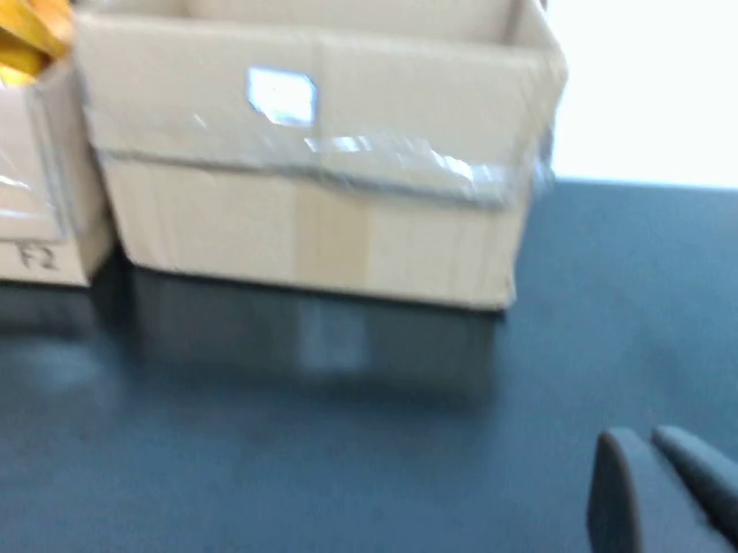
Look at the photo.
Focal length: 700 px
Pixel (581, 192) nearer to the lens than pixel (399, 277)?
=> no
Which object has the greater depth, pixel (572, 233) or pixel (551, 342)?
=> pixel (572, 233)
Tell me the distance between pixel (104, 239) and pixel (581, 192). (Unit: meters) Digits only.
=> 0.413
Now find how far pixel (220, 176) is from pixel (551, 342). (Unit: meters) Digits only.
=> 0.248
